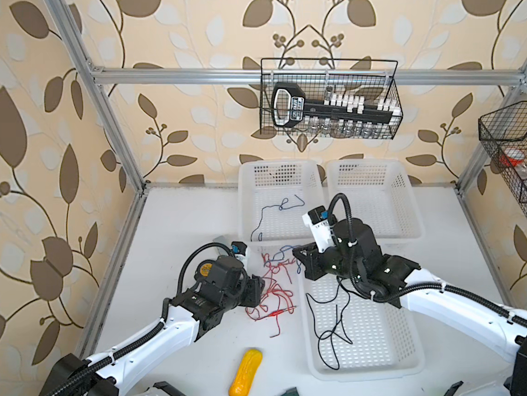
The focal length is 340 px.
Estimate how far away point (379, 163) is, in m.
1.149
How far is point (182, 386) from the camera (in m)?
0.846
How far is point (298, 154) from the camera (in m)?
1.157
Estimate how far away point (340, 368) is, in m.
0.824
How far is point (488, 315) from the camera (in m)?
0.477
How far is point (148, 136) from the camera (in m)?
1.106
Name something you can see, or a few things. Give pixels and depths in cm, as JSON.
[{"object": "black cable", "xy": [339, 367], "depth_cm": 82.2}, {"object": "yellow plastic corn toy", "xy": [250, 365], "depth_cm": 80.3}, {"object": "black socket holder tool", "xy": [289, 105], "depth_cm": 85.1}, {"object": "red object in wire basket", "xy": [515, 156], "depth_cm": 81.6}]
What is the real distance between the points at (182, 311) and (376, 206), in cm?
79.2
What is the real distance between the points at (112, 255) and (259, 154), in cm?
58.4
